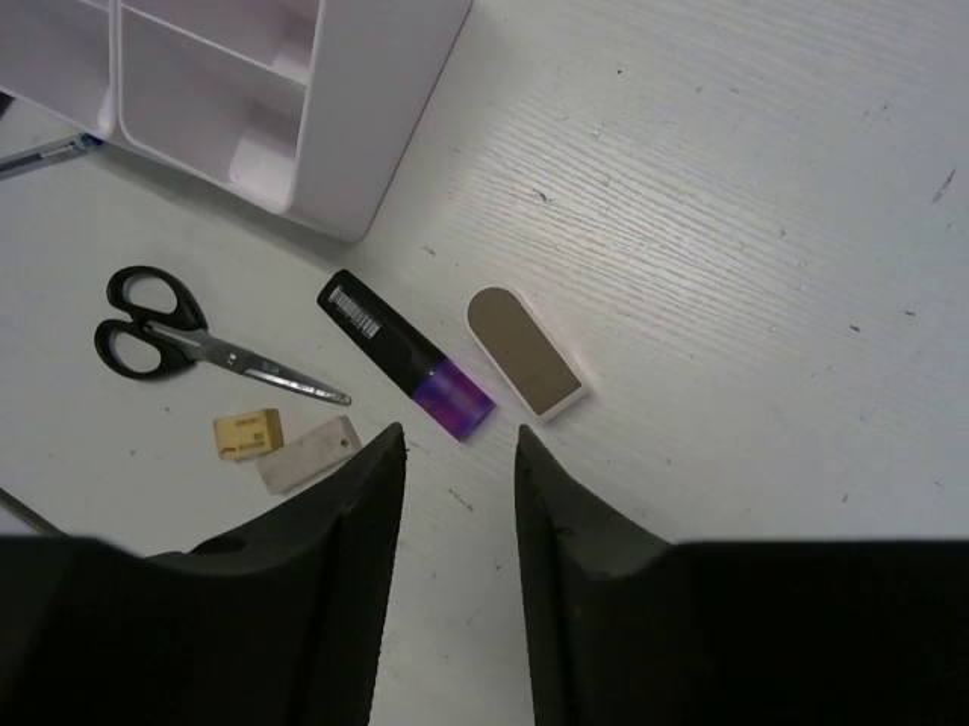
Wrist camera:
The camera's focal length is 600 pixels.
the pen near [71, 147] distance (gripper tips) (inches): 13.6
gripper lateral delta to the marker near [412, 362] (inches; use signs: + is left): +1.2
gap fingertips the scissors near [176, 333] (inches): 9.8
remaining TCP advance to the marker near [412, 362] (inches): 4.1
